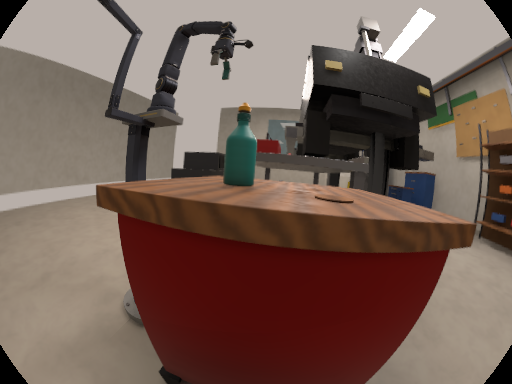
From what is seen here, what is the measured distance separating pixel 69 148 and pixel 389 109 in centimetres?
835.7

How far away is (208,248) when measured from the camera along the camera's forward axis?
0.232m

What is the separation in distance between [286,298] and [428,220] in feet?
0.732

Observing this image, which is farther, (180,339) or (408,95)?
(408,95)

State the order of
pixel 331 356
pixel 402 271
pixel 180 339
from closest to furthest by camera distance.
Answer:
pixel 402 271, pixel 331 356, pixel 180 339

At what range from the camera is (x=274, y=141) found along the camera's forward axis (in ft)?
4.463

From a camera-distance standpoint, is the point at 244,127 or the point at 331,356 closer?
the point at 331,356

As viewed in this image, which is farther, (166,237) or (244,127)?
(244,127)

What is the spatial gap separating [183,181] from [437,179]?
6.416 metres

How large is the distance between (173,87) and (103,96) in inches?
310.89

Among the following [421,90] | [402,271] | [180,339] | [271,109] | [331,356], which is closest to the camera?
[402,271]

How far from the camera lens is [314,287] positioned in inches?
8.31

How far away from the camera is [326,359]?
0.725 ft

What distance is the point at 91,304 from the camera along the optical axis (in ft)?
1.857

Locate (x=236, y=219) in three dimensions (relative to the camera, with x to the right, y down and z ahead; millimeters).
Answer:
(-21, 29, 188)

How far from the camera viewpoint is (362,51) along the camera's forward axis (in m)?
2.137

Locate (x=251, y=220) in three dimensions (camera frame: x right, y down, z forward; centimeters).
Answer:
(-0.5, 3.0, 18.5)

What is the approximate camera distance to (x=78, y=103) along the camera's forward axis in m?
3.622

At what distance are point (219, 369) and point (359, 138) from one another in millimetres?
2833

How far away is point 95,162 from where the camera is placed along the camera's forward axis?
5067 millimetres

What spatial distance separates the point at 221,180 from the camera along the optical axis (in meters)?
0.541

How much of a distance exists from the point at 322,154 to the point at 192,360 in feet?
7.209

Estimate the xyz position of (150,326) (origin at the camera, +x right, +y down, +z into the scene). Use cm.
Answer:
(-25.3, 32.3, 29.2)
